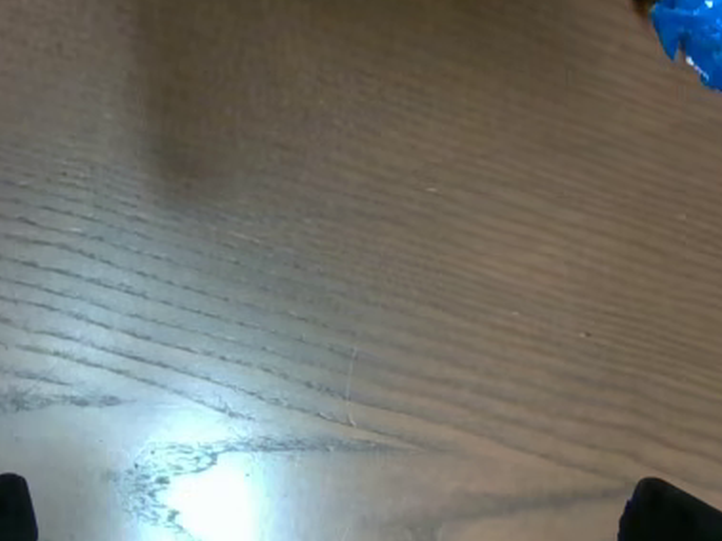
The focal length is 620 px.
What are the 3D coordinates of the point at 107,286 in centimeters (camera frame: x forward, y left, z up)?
(20.4, 8.5, -0.5)

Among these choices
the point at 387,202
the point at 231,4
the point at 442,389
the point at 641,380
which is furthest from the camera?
the point at 641,380

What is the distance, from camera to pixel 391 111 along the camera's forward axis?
21.2 centimetres

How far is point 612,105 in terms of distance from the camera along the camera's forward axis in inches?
9.08

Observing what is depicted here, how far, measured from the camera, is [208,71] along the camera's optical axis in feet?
0.643

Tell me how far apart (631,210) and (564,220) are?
0.091 feet

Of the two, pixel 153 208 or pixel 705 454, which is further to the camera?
pixel 705 454

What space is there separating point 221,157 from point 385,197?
5.8 centimetres

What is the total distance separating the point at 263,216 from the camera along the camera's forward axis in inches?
8.29

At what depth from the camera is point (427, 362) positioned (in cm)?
23.7

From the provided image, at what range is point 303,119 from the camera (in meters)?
0.206

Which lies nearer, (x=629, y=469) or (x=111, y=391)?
(x=111, y=391)

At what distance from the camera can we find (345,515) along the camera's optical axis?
24.5 cm

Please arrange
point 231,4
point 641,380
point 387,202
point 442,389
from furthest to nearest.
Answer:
point 641,380, point 442,389, point 387,202, point 231,4

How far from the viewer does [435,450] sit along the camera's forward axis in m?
0.247

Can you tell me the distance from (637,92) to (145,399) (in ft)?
0.685

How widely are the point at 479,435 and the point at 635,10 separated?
167mm

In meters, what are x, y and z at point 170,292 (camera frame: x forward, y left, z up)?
(0.209, 0.066, -0.008)

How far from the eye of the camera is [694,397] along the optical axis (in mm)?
270

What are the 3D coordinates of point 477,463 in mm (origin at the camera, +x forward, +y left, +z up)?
(253, -47, -79)

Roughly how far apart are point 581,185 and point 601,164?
1.0 cm

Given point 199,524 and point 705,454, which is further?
point 705,454

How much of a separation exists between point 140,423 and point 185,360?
1.15 inches
